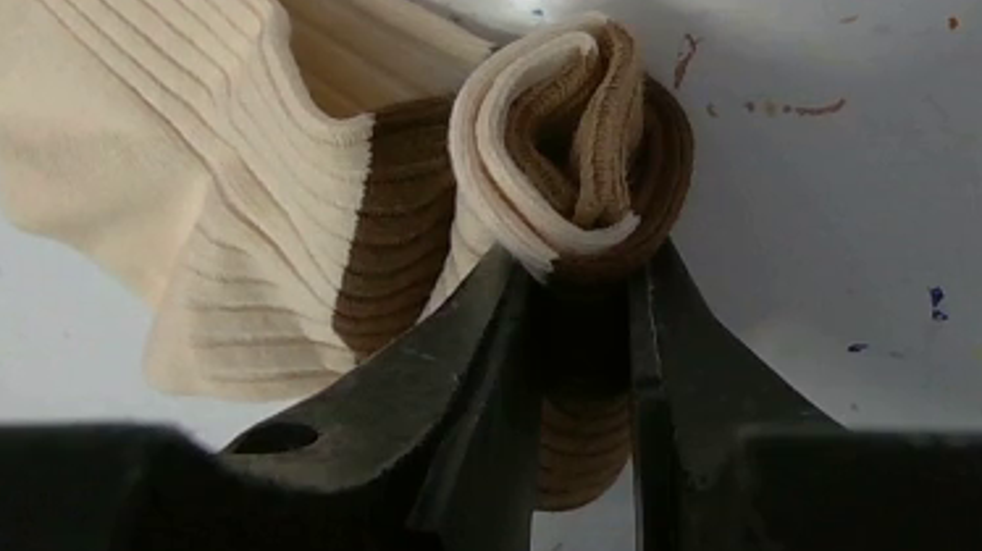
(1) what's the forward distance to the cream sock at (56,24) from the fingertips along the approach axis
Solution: 3.5 centimetres.
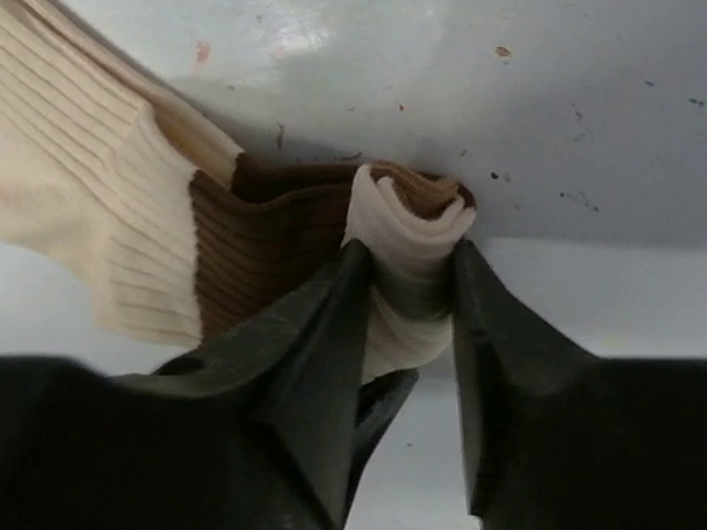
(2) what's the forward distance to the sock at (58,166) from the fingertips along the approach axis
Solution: 3.3 centimetres.
